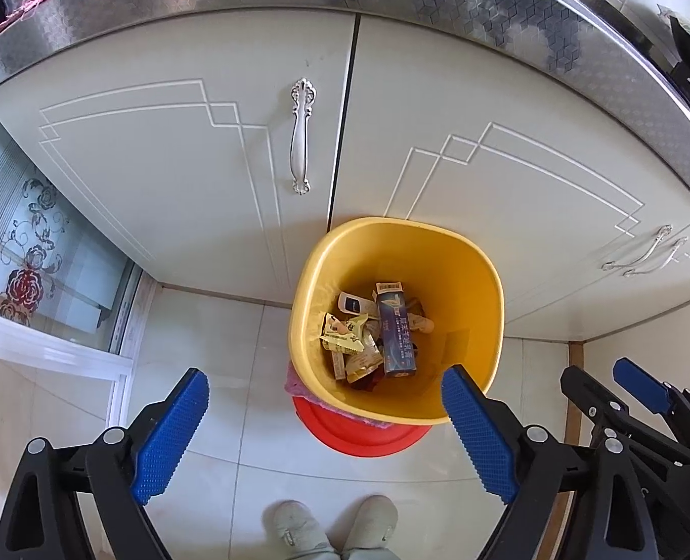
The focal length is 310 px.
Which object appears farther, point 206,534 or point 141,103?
point 206,534

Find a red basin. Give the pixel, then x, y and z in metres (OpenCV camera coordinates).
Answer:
[362,437], at (0.033, 0.266, 0.477)

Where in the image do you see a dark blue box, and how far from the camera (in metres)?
(395,336), 0.419 metres

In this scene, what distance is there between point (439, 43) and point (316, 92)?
9.4 centimetres

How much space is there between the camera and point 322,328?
1.357 ft

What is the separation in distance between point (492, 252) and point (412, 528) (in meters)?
0.734

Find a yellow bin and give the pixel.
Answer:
(478, 276)

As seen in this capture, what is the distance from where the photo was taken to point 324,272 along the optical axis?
0.346m

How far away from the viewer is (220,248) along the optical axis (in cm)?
47.1

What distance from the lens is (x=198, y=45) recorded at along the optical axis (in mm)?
146

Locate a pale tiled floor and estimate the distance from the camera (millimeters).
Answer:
(225, 347), 745 millimeters

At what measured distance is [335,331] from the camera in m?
0.402

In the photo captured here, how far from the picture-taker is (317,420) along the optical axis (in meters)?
0.476

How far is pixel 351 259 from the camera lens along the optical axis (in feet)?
1.320

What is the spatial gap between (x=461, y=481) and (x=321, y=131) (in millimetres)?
873

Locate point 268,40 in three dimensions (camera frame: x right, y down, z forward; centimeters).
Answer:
(-4.5, -15.1, 14.8)

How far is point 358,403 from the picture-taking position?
33.9 cm

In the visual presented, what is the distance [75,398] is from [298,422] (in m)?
0.699

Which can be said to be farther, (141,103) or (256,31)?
(141,103)

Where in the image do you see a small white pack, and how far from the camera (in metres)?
[352,303], 0.485 metres

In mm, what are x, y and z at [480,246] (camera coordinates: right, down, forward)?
(170, -42, 362)
